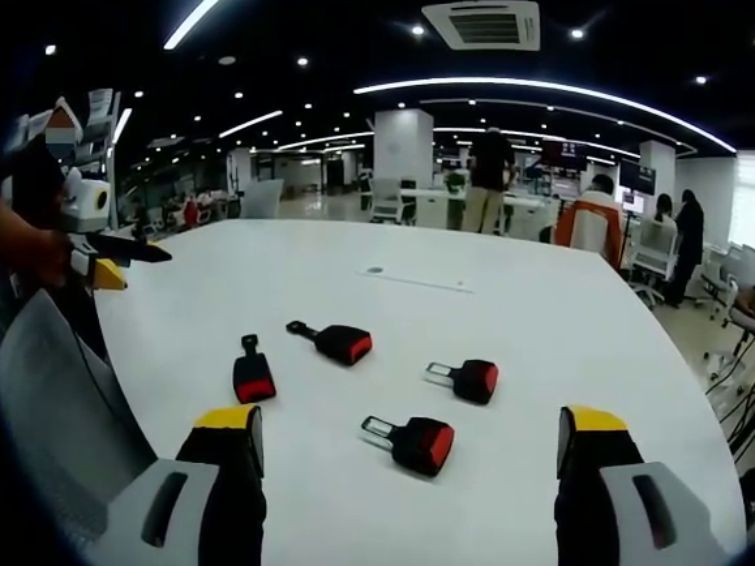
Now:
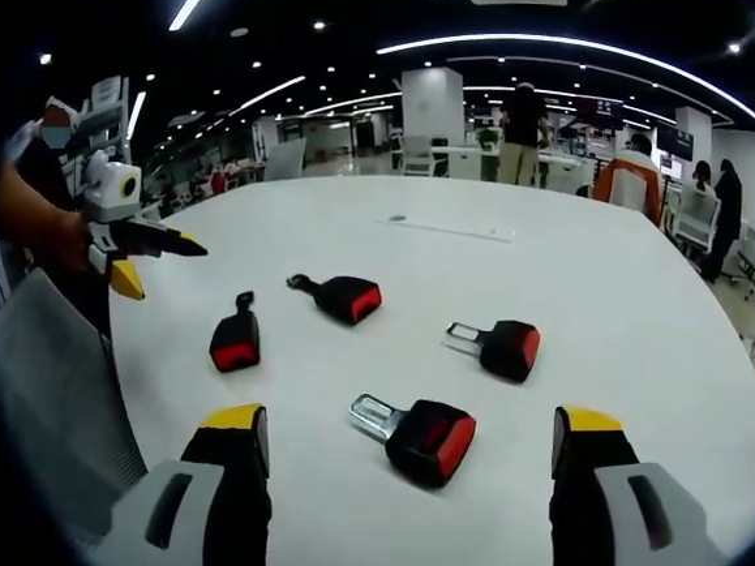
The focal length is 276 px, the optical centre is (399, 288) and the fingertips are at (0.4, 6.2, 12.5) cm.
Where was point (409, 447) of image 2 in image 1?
[410, 447]
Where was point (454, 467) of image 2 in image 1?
[442, 462]
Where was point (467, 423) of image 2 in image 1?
[449, 431]
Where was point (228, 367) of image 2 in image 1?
[248, 398]
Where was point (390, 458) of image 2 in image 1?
[394, 458]
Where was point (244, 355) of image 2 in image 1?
[264, 389]
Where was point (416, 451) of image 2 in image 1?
[415, 449]
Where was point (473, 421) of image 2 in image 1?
[453, 431]
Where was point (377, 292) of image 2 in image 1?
[369, 339]
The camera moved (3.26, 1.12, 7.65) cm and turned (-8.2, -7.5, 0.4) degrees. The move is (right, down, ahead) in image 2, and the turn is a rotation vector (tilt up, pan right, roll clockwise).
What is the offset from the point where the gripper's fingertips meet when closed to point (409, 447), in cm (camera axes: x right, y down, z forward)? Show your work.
In image 1: (410, 447)
Lens distortion: too large to triangulate
Estimated depth ≈ 14.7 cm
Right of the camera ≈ 0.6 cm
Down from the camera ≈ 9.6 cm
Offset = (right, down, depth) - fingertips = (0.6, 9.6, 14.7) - (0.4, 6.2, 12.5) = (0.2, 3.4, 2.2) cm
If I closed now, would that point be between the fingertips? no
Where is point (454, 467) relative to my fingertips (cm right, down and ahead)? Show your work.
In image 1: (442, 462)
Lens distortion: too large to triangulate
Estimated depth ≈ 14.3 cm
Right of the camera ≈ 3.4 cm
Down from the camera ≈ 11.1 cm
Offset = (right, down, depth) - fingertips = (3.4, 11.1, 14.3) - (0.4, 6.2, 12.5) = (3.0, 4.9, 1.8) cm
If I closed now, would that point be between the fingertips? no
